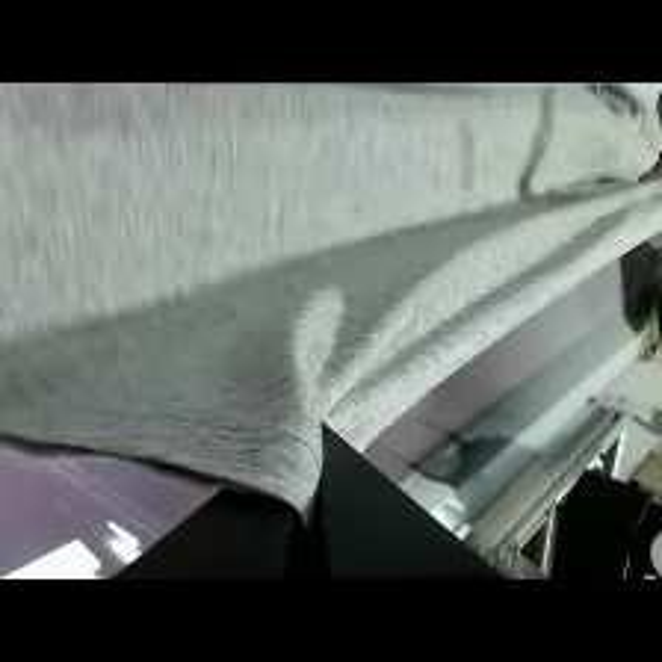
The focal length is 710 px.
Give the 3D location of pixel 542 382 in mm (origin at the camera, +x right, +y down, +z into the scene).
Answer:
(223, 39, 678)

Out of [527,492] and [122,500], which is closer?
[122,500]

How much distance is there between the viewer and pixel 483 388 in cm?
57.6

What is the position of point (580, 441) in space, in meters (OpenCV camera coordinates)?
(0.305, 0.112, 0.794)

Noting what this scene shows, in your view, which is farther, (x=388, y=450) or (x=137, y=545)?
(x=388, y=450)

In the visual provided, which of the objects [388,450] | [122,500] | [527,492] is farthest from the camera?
[527,492]

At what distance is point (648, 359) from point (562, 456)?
0.30 metres

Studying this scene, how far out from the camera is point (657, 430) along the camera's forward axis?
113.0cm

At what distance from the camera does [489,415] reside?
1.980 feet

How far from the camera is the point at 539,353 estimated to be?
650 millimetres

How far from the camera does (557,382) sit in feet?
2.30

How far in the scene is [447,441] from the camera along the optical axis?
1.833 ft

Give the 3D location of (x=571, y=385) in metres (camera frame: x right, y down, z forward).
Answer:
(0.271, 0.045, 0.730)

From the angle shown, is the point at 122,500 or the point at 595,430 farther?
the point at 595,430

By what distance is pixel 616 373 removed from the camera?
0.83 m

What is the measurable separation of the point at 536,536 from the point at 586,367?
0.19m

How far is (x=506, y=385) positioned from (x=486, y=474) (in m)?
0.08

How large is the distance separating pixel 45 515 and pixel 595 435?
712 mm

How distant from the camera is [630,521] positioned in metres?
0.70

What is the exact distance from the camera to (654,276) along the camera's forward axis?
0.87 meters

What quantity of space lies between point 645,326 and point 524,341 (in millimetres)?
376

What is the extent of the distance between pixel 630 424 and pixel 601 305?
30.9cm

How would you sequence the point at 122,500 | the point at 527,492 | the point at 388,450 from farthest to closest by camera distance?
the point at 527,492, the point at 388,450, the point at 122,500
